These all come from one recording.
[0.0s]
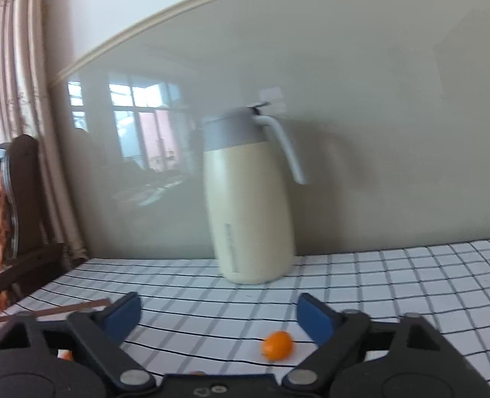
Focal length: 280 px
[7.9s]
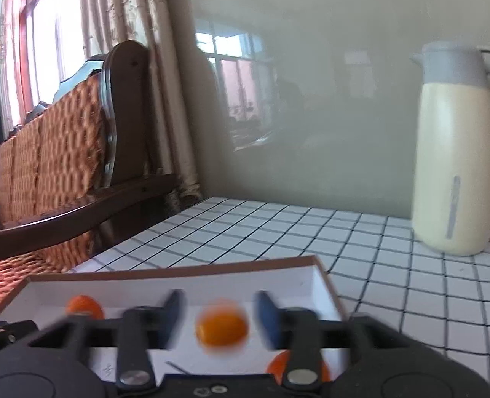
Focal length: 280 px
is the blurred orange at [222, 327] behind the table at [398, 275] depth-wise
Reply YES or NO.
NO.
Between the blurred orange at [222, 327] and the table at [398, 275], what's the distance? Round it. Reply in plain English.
Around 25 cm, point to point.
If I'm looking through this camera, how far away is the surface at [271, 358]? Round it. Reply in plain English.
It's roughly 20 cm from the lens.
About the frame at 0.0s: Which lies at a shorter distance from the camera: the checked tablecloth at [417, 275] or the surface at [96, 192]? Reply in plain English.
The closer one is the checked tablecloth at [417, 275].
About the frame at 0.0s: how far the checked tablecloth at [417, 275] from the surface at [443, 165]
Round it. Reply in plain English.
They're about 22 cm apart.
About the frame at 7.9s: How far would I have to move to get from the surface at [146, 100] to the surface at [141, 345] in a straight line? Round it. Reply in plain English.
approx 66 cm
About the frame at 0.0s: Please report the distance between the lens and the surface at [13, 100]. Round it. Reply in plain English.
I'd say 64 cm.
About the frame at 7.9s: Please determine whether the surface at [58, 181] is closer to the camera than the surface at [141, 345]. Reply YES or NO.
NO.
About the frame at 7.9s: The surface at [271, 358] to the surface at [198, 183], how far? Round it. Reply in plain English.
roughly 54 cm
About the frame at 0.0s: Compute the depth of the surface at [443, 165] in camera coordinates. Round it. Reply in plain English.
It's 43 cm away.
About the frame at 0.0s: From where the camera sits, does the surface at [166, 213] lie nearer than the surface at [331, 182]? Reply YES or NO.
NO.
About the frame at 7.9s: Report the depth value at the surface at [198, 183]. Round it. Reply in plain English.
Approximately 69 cm.
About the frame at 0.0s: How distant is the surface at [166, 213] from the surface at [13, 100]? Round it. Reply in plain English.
65 cm
